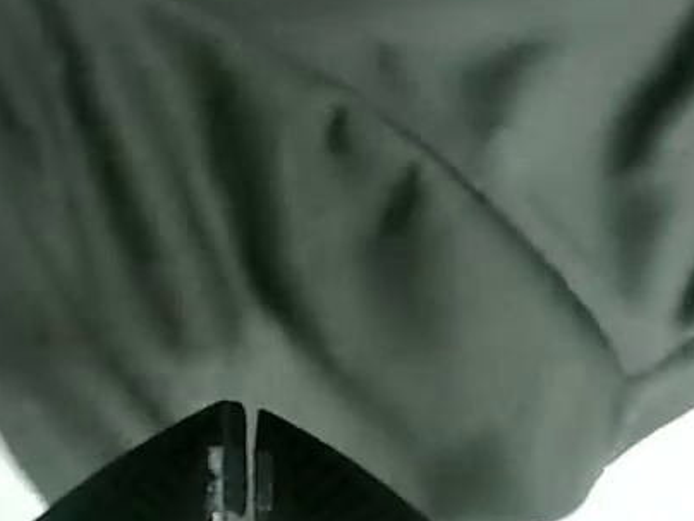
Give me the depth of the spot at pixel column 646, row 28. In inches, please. 5.4 inches.
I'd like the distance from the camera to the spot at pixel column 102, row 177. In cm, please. 13.6 centimetres.
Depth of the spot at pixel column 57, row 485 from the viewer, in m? 0.150 metres.
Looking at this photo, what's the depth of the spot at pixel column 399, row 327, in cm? 14.4 centimetres.
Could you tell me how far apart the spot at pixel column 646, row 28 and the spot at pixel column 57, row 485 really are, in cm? 13.8 centimetres.
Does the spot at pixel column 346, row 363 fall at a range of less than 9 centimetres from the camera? No.
